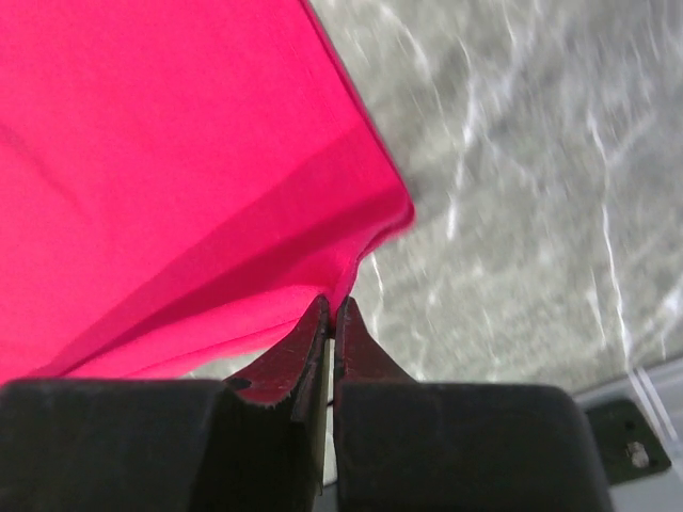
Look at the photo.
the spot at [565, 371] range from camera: 0.26 metres
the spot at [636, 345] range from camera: 0.25 metres
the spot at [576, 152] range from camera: 0.20 metres
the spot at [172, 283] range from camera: 0.26 metres
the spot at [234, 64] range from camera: 0.20 metres
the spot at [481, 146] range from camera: 0.21 metres
